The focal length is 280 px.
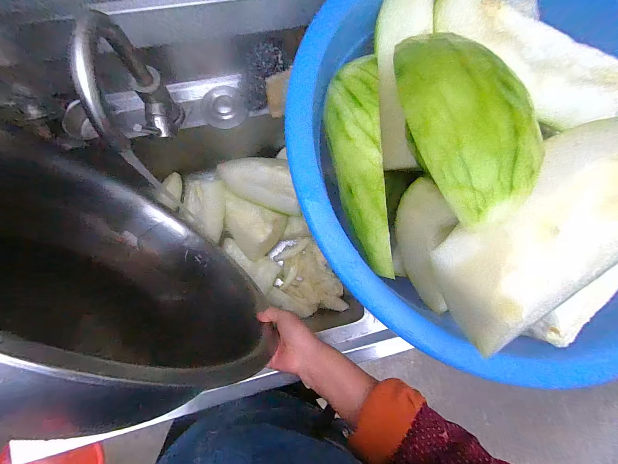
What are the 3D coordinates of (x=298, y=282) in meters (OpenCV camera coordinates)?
(-0.026, 0.122, 0.670)

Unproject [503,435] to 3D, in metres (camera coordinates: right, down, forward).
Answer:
(0.890, 0.926, 1.274)

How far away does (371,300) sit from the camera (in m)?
0.259

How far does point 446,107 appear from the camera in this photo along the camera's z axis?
217 millimetres

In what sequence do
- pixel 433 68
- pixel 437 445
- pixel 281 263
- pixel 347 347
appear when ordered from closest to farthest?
pixel 433 68 < pixel 437 445 < pixel 347 347 < pixel 281 263

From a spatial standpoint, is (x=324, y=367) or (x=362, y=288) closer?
(x=362, y=288)

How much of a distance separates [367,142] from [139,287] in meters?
0.489

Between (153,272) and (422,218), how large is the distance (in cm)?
48.9

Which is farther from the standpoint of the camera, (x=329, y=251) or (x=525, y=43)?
(x=525, y=43)

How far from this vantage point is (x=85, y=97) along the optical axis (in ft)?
0.904

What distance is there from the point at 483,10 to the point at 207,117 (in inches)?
16.94

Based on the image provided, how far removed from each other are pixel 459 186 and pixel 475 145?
3.2 cm

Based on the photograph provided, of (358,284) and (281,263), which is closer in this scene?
(358,284)

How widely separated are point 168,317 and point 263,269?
211mm

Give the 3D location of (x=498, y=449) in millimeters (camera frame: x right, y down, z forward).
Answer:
(867, 997, 1278)

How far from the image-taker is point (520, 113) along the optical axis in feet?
0.688

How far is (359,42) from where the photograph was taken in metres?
0.353

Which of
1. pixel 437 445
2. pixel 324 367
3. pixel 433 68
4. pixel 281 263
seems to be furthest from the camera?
pixel 281 263

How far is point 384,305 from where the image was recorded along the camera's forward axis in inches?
10.22

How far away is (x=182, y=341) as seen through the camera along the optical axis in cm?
53.3

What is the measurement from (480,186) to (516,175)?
0.027 metres

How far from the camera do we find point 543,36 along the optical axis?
307 mm

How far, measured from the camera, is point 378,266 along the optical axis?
0.883 feet
